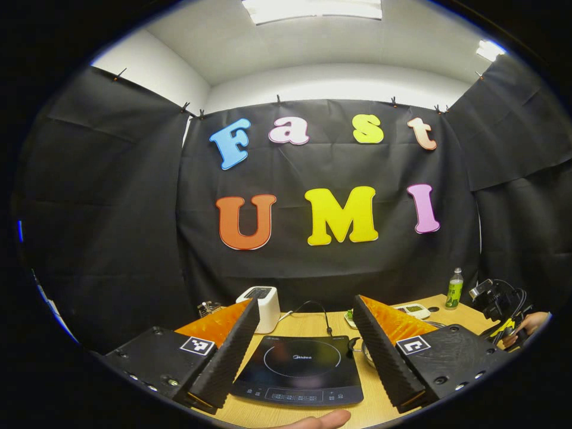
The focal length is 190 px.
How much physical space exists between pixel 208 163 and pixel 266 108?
1.794ft

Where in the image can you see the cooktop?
[298, 369]

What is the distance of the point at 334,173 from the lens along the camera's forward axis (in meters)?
0.927

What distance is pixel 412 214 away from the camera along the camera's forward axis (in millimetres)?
800

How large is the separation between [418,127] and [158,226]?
1634 mm

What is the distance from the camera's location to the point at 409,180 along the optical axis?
84.0cm

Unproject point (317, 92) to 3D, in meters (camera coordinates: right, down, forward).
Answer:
(0.232, -1.203, 1.311)

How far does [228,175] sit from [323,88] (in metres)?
1.304

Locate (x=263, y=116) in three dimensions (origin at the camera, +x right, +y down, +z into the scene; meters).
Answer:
(-0.158, -0.692, 1.043)

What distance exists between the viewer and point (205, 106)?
5.455ft

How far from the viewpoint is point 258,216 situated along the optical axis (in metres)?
0.933

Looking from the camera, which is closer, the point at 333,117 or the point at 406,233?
the point at 406,233

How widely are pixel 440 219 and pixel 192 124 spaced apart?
5.447 feet

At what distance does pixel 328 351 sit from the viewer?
1.192 ft

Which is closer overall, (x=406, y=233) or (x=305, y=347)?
(x=305, y=347)

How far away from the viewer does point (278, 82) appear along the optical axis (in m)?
1.532

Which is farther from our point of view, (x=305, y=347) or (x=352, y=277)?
(x=352, y=277)

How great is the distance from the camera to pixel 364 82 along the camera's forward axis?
1.187 m
